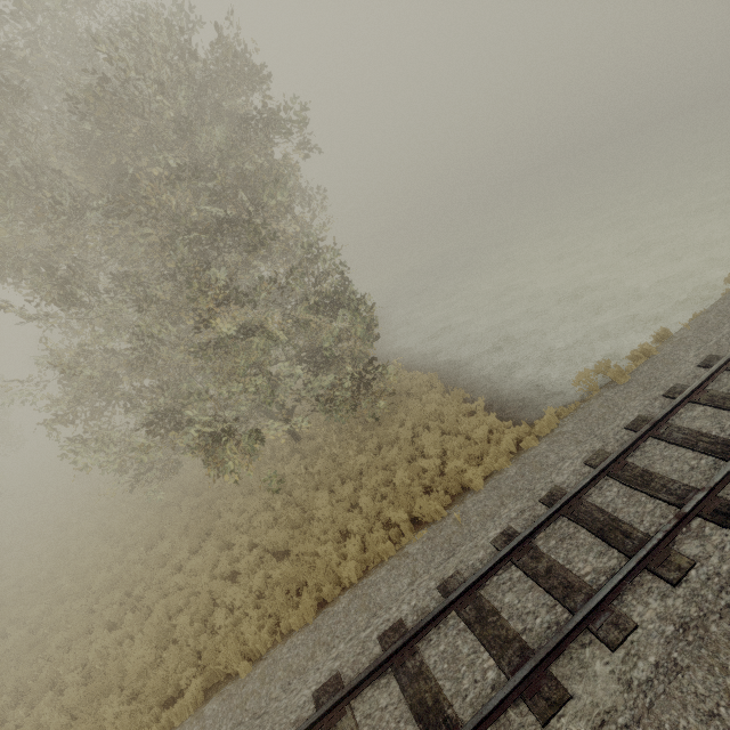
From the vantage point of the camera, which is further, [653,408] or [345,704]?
[653,408]

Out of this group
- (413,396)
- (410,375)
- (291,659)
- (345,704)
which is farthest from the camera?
(410,375)

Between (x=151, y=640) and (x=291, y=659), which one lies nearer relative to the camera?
(x=291, y=659)

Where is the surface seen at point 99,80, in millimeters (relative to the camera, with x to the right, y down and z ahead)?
(-5852, -6280, 8055)

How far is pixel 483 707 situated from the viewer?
5062 mm

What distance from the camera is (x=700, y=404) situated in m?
8.11

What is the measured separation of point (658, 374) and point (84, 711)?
53.5 ft

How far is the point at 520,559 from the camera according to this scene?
268 inches

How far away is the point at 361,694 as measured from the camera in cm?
607

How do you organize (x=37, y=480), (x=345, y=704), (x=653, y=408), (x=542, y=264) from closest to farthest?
(x=345, y=704)
(x=653, y=408)
(x=542, y=264)
(x=37, y=480)

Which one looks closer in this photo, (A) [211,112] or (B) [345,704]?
(B) [345,704]

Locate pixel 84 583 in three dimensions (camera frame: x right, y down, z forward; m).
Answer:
(-10.14, 7.91, 13.21)

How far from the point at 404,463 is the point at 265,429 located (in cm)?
454

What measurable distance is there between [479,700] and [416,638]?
1302mm

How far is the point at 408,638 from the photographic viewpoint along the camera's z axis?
629 centimetres

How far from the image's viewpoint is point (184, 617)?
9.45 meters

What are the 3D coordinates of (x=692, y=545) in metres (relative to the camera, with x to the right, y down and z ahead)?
(5.27, 2.90, 5.86)

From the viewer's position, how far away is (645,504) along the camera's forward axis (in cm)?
675

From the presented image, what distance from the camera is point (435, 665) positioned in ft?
19.6

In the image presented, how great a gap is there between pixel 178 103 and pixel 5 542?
2599 cm
